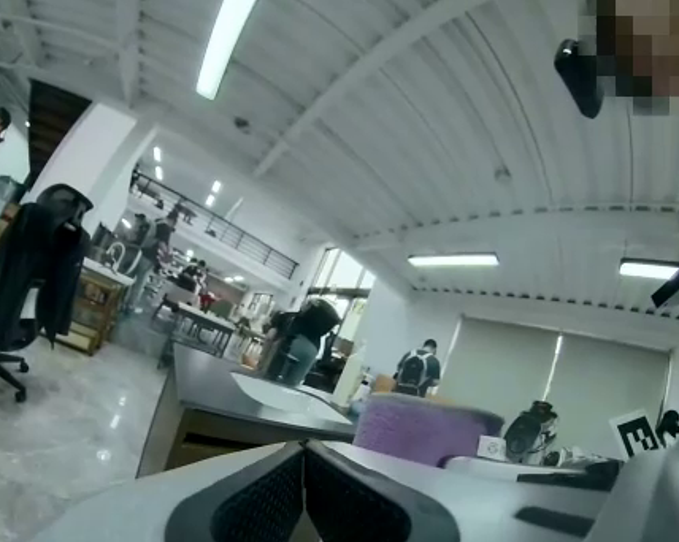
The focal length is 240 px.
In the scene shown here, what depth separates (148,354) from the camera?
216.9 centimetres

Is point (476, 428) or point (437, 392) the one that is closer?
point (476, 428)

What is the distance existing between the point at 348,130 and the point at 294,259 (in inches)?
126.56

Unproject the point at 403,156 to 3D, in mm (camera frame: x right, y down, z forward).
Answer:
(626, -1107, 2292)

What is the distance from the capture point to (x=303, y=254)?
5.161m

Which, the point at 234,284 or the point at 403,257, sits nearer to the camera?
the point at 403,257

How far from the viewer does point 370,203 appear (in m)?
3.176

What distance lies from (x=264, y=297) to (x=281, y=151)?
3.019 meters

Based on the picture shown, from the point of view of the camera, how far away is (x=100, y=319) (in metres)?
1.583

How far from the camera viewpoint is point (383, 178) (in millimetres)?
2675

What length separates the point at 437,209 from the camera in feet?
9.175

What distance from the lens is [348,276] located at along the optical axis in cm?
515.8

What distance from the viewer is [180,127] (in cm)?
243.4

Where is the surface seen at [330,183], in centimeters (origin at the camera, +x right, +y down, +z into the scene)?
(-9.1, -111.5, 305.3)

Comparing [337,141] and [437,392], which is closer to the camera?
[337,141]

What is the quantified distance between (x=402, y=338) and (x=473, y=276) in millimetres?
1796

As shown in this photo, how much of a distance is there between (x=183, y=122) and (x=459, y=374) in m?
5.511

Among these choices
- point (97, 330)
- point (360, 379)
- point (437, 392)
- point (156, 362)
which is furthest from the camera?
point (437, 392)

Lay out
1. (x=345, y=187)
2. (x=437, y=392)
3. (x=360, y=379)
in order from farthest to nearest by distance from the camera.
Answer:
(x=437, y=392), (x=345, y=187), (x=360, y=379)

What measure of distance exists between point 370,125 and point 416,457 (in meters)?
2.454

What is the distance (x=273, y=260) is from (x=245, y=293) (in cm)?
95.6

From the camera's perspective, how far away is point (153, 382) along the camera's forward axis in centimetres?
162.6

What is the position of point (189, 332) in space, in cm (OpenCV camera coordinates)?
(-183.4, 70.4, 251.6)
